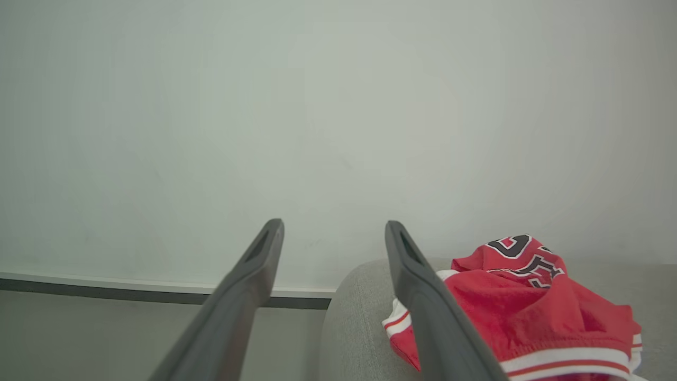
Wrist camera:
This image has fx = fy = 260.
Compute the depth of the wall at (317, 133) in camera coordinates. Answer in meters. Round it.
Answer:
About 0.57 m.
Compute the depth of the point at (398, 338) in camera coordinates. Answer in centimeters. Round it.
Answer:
About 23 cm.
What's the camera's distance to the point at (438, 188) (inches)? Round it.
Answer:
About 25 in.
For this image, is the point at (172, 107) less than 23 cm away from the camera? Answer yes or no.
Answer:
No.
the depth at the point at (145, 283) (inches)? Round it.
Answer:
About 27 in.
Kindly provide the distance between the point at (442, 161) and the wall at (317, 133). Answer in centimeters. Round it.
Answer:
About 30 cm.
